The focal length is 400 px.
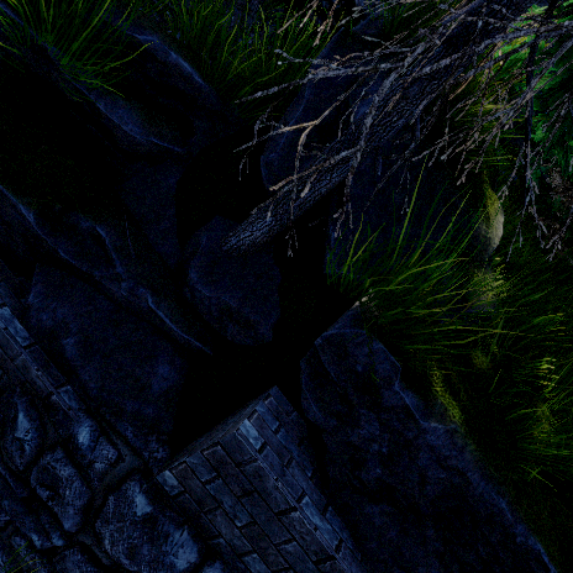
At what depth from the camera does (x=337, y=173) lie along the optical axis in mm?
2524

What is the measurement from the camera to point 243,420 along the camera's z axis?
2410 mm

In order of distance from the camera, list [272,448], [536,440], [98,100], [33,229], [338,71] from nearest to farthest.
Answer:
[338,71] < [272,448] < [536,440] < [33,229] < [98,100]

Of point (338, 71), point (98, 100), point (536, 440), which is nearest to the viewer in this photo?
point (338, 71)

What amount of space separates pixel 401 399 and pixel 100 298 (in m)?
2.34

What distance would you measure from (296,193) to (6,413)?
277 centimetres

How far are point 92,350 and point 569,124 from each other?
400cm

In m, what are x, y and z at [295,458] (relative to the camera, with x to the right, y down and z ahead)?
(0.07, 1.09, 2.49)

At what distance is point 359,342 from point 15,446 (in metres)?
2.66

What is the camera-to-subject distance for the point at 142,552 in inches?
107

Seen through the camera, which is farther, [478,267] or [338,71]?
[478,267]

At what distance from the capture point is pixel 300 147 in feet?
7.82

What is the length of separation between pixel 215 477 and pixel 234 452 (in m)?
0.29

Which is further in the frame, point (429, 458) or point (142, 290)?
point (142, 290)

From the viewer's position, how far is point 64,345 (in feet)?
10.1

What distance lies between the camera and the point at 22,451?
9.81 feet

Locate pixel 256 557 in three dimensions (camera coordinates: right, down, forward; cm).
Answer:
(-19, 178, 261)

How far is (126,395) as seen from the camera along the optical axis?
308 cm

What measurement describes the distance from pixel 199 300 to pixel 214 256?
0.36 m

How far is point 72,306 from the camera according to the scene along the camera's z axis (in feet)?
10.2

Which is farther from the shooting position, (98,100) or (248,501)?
(98,100)

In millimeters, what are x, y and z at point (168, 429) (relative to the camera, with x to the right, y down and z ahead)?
(-891, 1093, 3090)

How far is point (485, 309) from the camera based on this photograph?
298cm
